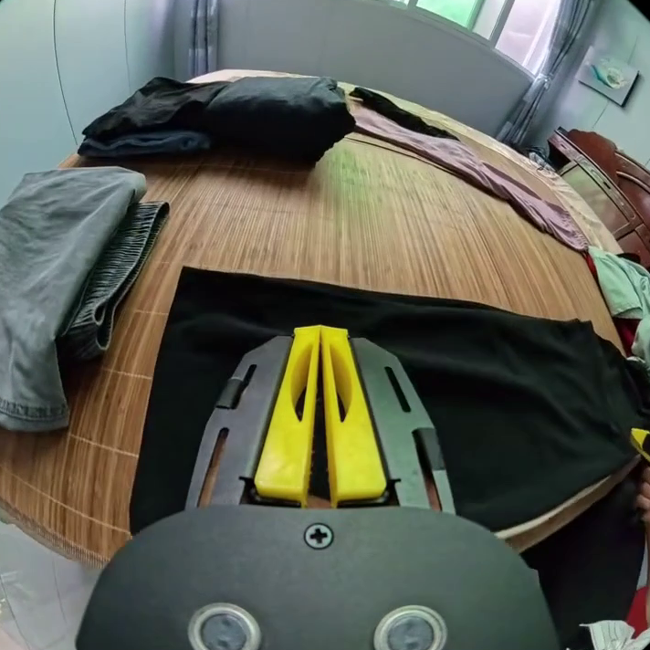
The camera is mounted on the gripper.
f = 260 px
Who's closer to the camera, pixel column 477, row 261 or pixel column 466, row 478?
Pixel column 466, row 478
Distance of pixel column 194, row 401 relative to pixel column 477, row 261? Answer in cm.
About 49.7 centimetres
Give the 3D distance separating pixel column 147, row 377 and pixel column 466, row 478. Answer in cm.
About 35.0 centimetres
